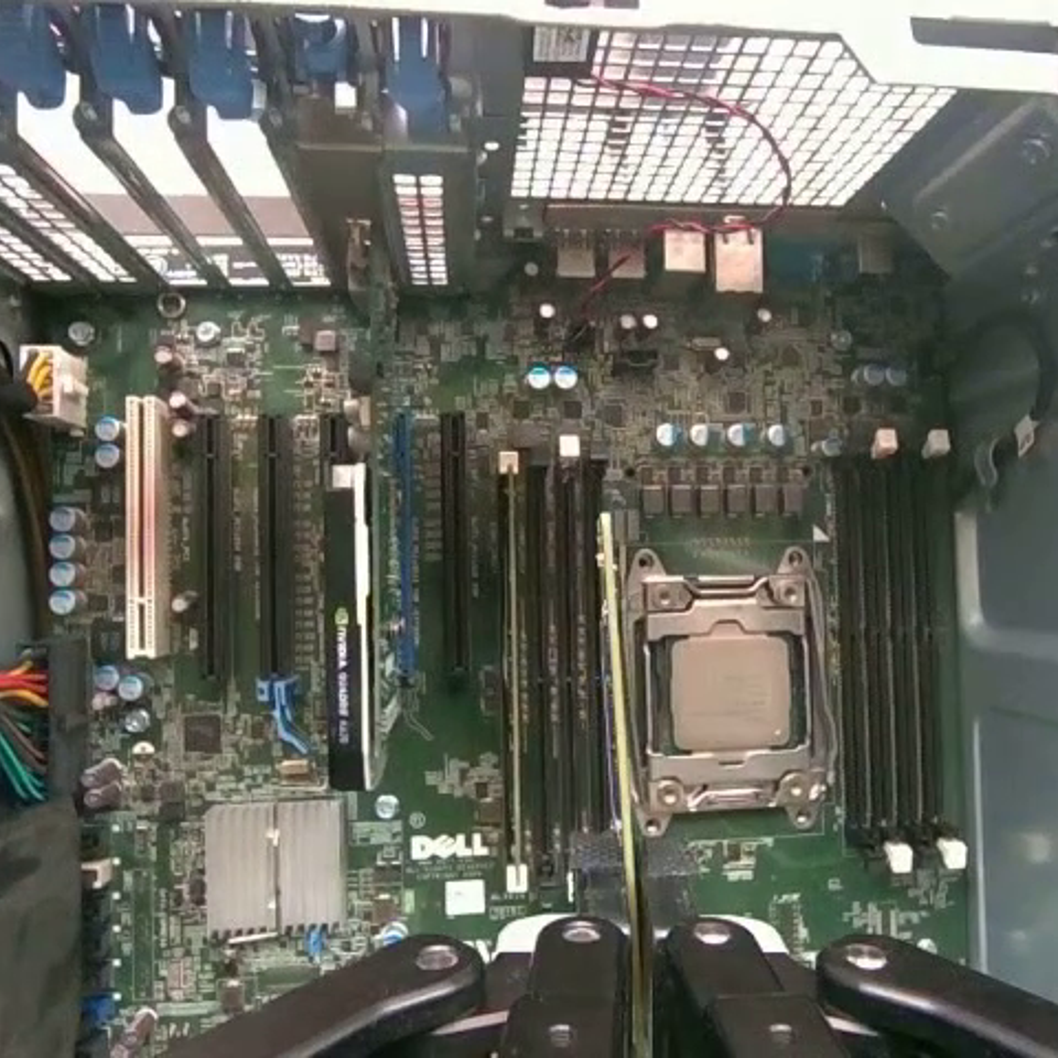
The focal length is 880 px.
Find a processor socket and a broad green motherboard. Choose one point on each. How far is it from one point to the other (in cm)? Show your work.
Processor socket: at (726, 649), depth ~ 31.1 cm
Broad green motherboard: at (702, 419), depth ~ 32.0 cm
Gap across the image ~ 8.3 cm
Depth gap = 32.0 - 31.1 = 0.9 cm
Distance = sqrt(gap across the image**2 + depth gap**2) = sqrt(8.3**2 + 0.9**2) = 8.3 cm
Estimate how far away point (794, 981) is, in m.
0.099
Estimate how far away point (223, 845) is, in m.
0.284
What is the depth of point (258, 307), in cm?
30.4
